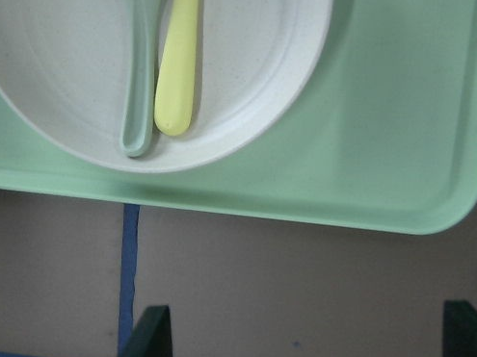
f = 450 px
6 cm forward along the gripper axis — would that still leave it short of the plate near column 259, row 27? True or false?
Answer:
True
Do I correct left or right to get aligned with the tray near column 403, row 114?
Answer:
right
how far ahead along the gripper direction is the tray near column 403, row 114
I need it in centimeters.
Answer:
9.1
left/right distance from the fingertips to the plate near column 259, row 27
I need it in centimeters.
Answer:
1.9 to the left
